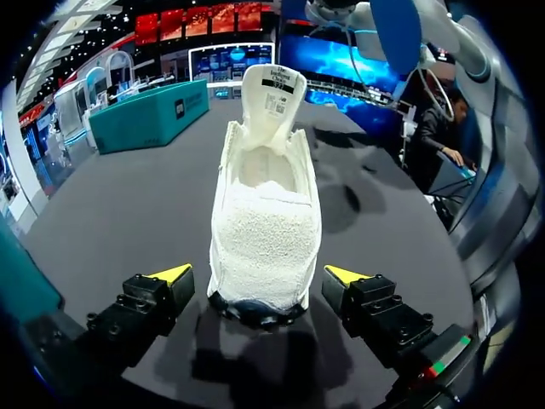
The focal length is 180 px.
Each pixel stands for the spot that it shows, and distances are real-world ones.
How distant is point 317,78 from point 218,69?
3462 millimetres

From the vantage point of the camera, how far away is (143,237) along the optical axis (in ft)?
0.63

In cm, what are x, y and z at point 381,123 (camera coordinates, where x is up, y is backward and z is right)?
(118.7, -208.2, 171.1)

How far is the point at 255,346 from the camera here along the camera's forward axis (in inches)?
4.61

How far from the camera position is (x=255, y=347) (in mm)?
116

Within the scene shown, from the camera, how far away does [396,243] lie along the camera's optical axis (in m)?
0.20

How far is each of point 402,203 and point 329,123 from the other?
0.42m

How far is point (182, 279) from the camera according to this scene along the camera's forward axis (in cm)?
8.6

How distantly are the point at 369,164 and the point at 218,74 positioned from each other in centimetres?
529.7

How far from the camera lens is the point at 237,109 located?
2.122 feet

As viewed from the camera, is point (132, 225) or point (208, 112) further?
point (208, 112)

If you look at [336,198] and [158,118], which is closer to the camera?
[336,198]

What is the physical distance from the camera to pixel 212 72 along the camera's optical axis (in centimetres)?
393.7

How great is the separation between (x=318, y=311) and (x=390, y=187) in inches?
11.19

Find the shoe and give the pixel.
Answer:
[266,214]

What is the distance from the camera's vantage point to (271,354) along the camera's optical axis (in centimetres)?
11.2

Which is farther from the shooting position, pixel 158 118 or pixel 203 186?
pixel 158 118

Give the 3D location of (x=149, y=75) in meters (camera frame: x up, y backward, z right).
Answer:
(3.895, -3.525, -3.545)
